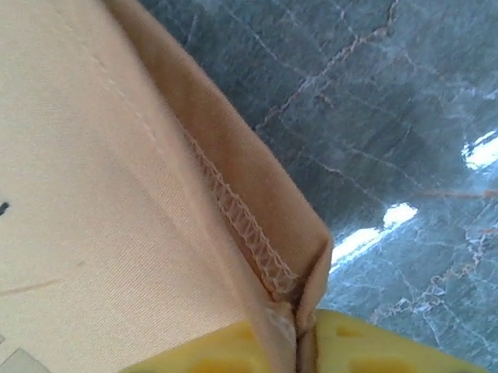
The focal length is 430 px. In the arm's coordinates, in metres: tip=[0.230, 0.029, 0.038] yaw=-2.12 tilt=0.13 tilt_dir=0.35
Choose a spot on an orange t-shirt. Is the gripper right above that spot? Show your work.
Orange t-shirt: pixel (90, 130)
Spot straight below the gripper: (312, 261)
Gap right in the image ~ -0.052 m
Gap up in the image ~ 0.039 m
Image right, in the arm's axes = (cos(yaw), sin(yaw)) = (cos(-2.12), sin(-2.12)) = (-0.522, -0.853)
Image up, in the arm's axes = (-sin(yaw), cos(yaw)) = (0.853, -0.522)
Move = gap right * image right + gap up * image up = -0.052 * (-0.522, -0.853) + 0.039 * (0.853, -0.522) = (0.060, 0.024) m
New position = tip + move = (0.230, 0.029) + (0.060, 0.024) = (0.290, 0.053) m
Distance to move = sqrt(0.060**2 + 0.024**2) = 0.065 m
Lined up (within 0.02 m)? 0.065 >= 0.02, so no
